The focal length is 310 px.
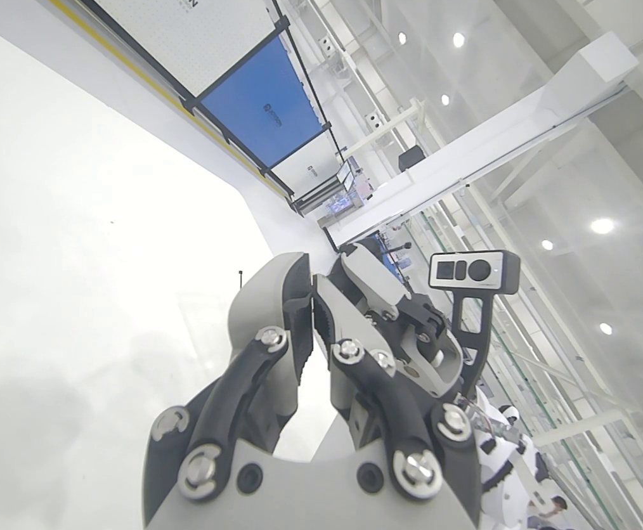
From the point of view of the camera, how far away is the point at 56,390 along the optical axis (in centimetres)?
18.3

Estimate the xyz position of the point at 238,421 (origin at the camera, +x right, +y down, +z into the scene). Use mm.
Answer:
(-21, 39, 71)

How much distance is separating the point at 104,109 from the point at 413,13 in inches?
193.56

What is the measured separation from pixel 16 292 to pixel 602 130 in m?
3.934

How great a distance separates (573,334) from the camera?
4.123 m

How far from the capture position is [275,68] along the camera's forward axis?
2257 mm

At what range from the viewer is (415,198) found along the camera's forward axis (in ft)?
10.774

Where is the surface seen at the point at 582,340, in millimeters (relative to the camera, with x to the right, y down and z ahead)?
(3594, 1031, 4045)

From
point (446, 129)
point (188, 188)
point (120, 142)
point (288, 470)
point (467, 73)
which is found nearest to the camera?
point (288, 470)

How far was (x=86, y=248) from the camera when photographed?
261 millimetres

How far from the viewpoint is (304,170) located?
372.8 cm

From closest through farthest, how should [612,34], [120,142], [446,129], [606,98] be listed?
[120,142], [612,34], [606,98], [446,129]

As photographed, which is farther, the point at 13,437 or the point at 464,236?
the point at 464,236

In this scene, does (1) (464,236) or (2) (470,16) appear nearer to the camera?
(2) (470,16)

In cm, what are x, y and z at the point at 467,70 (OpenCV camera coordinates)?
(174.7, -233.9, 357.7)

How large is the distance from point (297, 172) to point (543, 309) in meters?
4.124

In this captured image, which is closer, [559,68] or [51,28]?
[51,28]

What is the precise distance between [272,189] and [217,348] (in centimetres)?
340.1

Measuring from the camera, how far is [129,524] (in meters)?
0.179

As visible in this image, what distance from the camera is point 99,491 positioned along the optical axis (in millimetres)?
175

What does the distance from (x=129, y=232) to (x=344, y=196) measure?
3.849m

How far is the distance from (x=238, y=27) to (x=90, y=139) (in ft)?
6.767

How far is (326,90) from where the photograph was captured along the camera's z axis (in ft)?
14.848
